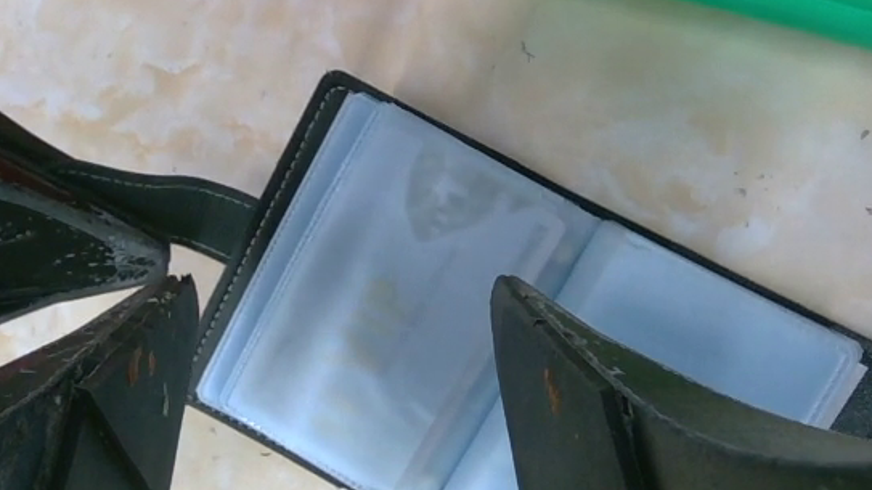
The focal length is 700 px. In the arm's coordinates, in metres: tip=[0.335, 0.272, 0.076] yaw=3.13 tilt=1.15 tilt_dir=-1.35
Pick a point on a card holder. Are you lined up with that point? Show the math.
Card holder: pixel (344, 355)
Going straight down, the gripper lands at: (401, 302)
Error right in the picture ≈ -0.016 m
Error up in the picture ≈ -0.014 m
Picture right, in the arm's axes = (cos(yaw), sin(yaw)) = (cos(3.13), sin(3.13)) = (-1.000, 0.012)
Picture up, in the arm's axes = (-sin(yaw), cos(yaw)) = (-0.012, -1.000)
Move = error right × picture right + error up × picture up = -0.016 × (-1.000, 0.012) + (-0.014) × (-0.012, -1.000) = (0.016, 0.014) m
New position = tip + move = (0.335, 0.272) + (0.016, 0.014) = (0.351, 0.286) m
Length of the move = √(0.016² + 0.014²) = 0.021 m
Lined up (within 0.02 m)? 0.021 ≥ 0.02, so no
